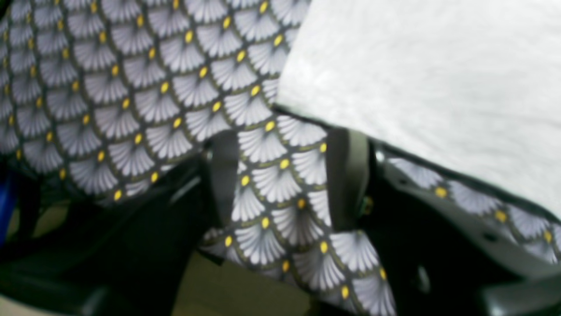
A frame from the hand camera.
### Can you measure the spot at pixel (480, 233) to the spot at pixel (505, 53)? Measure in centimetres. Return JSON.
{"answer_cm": 17.4}

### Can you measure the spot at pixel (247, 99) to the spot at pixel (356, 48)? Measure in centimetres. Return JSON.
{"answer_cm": 8.3}

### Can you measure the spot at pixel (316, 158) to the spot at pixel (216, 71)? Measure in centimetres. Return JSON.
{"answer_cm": 9.1}

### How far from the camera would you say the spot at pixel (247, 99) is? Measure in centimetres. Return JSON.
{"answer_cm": 16.1}

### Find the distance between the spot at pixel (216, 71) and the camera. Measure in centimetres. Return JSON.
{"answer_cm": 16.4}

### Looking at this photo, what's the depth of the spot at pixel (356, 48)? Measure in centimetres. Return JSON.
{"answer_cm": 16.4}

